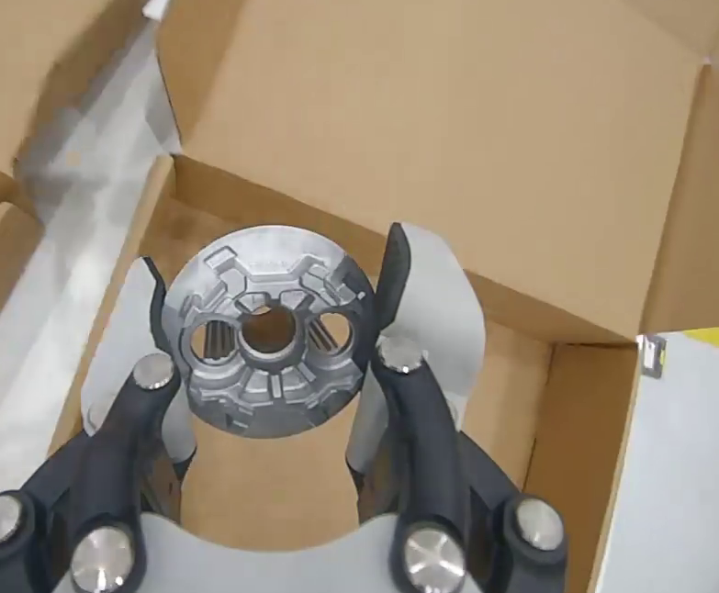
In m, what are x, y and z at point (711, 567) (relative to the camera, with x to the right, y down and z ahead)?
(0.953, 0.738, 1.390)

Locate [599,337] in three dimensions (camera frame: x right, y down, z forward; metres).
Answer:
(0.158, 0.028, 0.328)

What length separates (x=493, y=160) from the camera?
0.898 ft

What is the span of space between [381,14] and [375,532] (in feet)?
0.852

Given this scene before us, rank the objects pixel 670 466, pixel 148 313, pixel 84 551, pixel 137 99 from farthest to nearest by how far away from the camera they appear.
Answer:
pixel 670 466 → pixel 137 99 → pixel 148 313 → pixel 84 551

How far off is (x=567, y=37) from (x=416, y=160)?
0.148 metres

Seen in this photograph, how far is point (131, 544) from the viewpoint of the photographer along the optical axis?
5.8cm

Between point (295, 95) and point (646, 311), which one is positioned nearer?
point (295, 95)

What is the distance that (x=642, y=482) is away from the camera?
4.221 ft

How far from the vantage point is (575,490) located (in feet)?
1.071

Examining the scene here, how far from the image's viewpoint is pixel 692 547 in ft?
4.467

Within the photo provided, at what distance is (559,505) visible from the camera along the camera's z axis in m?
0.332

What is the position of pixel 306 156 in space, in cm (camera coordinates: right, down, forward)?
(-2.9, -7.2, 22.6)

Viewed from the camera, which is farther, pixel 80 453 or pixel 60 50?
pixel 60 50

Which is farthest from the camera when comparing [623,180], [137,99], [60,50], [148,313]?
[623,180]

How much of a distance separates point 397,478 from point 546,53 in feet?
0.994

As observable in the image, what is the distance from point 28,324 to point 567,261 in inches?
12.94

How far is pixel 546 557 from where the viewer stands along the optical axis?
0.075 metres

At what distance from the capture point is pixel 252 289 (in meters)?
0.106

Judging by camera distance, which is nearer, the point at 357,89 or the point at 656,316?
the point at 357,89

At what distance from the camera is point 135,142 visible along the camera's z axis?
25.6 centimetres

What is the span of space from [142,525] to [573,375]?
341 mm

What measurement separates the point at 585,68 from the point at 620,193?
0.282ft
